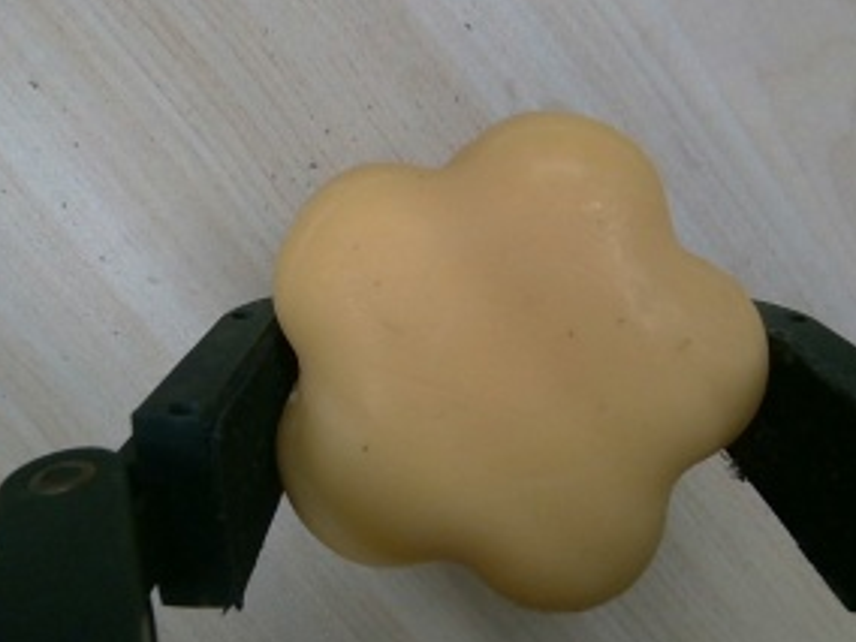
1. I'm about to grab the smooth soap bar at (x=528, y=348). How wide is it in mm?
about 55 mm
